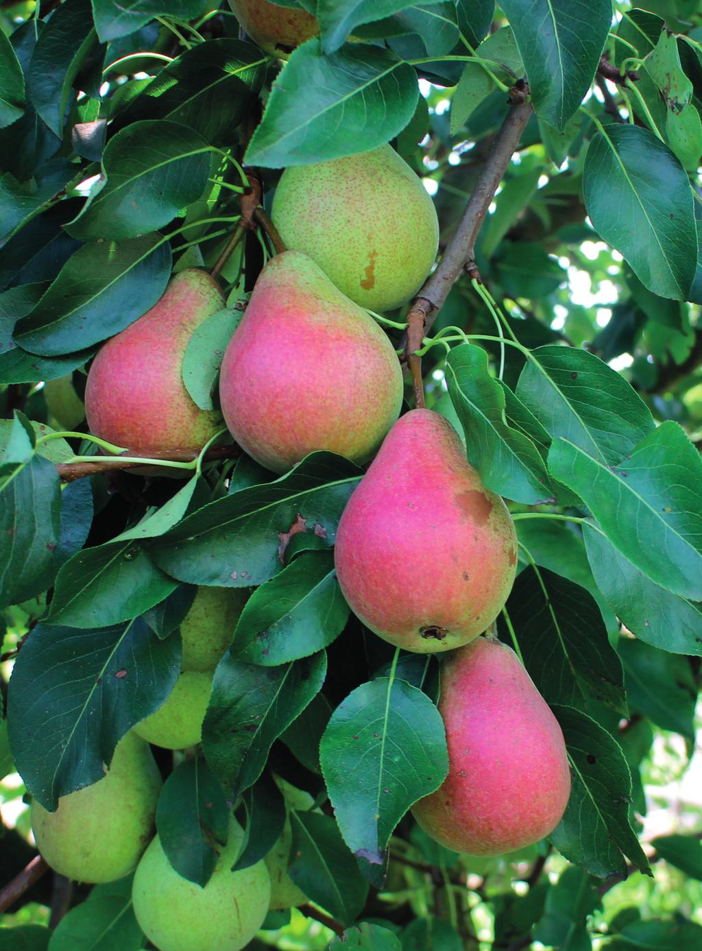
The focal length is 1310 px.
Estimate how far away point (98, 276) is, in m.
0.555
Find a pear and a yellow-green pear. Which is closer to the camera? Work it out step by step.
Pear: pixel (424, 540), depth ≈ 46.7 cm
Yellow-green pear: pixel (361, 225), depth ≈ 55.8 cm
Comparison: 46.7 < 55.8
Closer to the camera: pear
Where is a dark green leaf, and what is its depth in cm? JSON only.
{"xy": [258, 525], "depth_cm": 51.3}
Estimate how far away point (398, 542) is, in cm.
46.8
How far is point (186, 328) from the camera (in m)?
0.551
